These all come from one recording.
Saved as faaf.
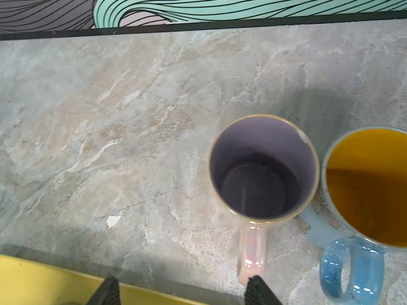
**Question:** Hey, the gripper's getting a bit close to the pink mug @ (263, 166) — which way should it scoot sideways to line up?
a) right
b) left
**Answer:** a

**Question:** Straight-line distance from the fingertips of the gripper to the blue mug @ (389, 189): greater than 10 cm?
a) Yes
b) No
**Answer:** a

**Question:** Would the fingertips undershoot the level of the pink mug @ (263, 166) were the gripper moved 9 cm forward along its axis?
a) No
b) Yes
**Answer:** b

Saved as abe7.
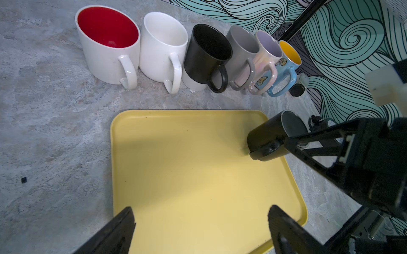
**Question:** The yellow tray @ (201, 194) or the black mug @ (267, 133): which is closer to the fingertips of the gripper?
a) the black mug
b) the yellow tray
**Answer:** b

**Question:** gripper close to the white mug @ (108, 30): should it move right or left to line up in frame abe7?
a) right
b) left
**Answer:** b

